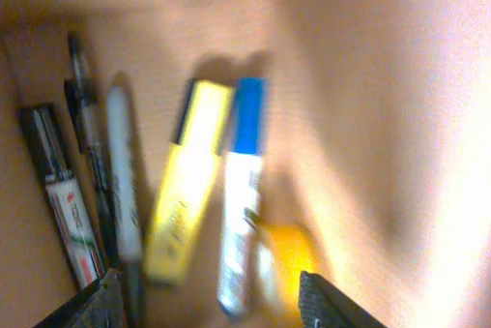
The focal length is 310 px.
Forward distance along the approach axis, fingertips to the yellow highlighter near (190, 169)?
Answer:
About 0.074 m, forward only.
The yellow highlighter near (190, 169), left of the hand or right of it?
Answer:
Left.
